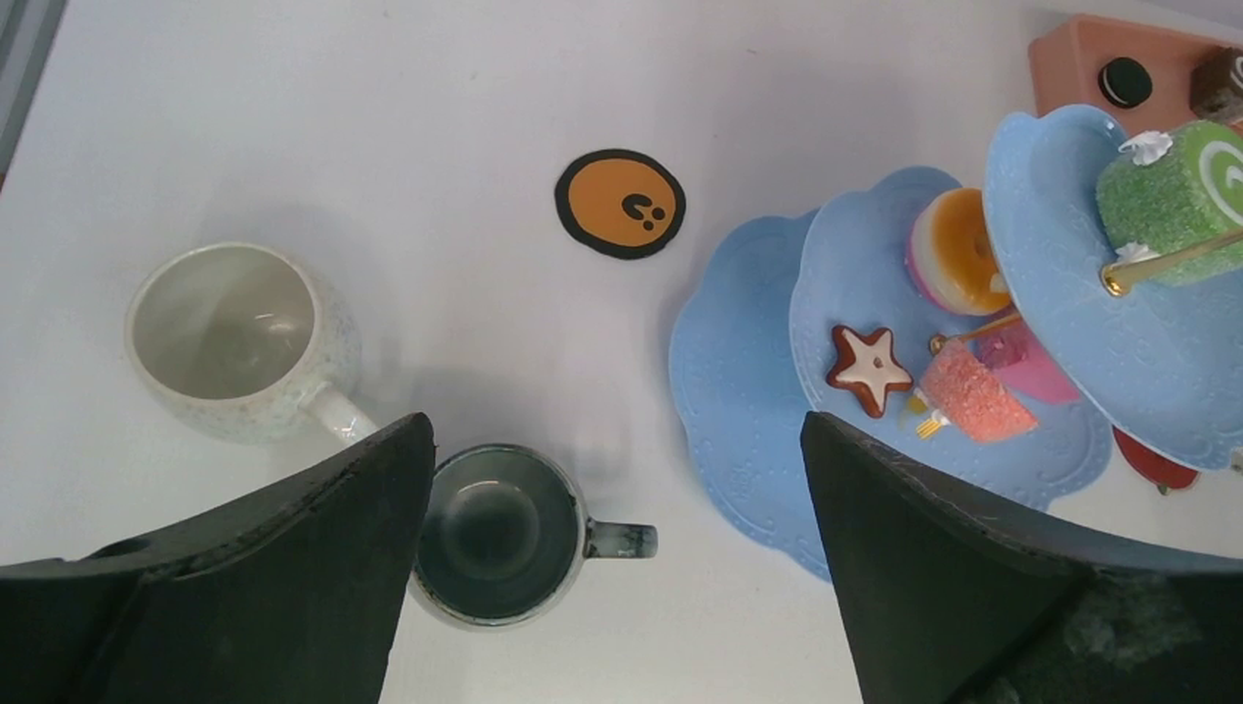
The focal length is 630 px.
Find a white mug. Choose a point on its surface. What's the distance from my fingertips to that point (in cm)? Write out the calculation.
Where the fingertips would meet: pixel (616, 428), depth ≈ 14.9 cm
White mug: pixel (239, 323), depth ≈ 33.8 cm
Ahead = object depth - fingertip depth = 33.8 - 14.9 = 18.9 cm
Right of the fingertips ≈ -20.6 cm
Down from the fingertips ≈ -3.4 cm
Straight-line distance = √(ahead² + right² + down²) = √(18.9² + (-20.6)² + (-3.4)²) = 28.2 cm
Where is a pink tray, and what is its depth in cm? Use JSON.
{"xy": [1089, 40], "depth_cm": 56.4}
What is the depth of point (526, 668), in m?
0.349
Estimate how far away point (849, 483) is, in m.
0.118
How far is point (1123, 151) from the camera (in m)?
0.257
